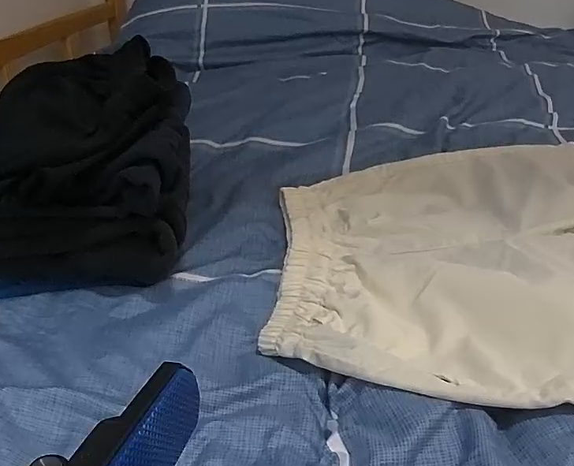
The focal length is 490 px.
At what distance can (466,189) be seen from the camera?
0.489m

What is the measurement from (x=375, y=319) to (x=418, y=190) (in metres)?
0.215

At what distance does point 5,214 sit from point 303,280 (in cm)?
25.9

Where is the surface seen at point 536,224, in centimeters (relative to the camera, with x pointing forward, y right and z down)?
(39.0, 22.0, -0.8)

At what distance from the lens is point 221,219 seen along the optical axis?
49.6cm

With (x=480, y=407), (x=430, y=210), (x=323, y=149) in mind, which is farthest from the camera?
(x=323, y=149)

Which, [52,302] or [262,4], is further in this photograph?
[262,4]

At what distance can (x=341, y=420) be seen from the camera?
0.265 meters

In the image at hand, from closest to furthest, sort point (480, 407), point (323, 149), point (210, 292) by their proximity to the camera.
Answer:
point (480, 407)
point (210, 292)
point (323, 149)

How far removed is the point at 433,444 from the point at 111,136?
293 mm

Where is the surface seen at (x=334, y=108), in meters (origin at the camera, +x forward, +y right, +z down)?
(0.690, 0.066, -0.181)

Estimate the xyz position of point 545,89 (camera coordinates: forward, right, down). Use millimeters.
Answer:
(700, 420, -244)

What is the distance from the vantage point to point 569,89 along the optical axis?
697mm

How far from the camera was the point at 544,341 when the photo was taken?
0.275m

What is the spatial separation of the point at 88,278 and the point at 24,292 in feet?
0.244

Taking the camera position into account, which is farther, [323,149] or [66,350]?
[323,149]

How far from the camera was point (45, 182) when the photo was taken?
0.341 metres

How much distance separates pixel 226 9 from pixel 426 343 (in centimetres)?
83.3

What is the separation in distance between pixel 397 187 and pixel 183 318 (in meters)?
0.269

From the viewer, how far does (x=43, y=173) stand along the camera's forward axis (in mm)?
335

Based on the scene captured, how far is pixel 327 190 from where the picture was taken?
20.03 inches

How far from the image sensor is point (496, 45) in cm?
98.8

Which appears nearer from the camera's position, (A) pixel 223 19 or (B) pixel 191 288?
(B) pixel 191 288
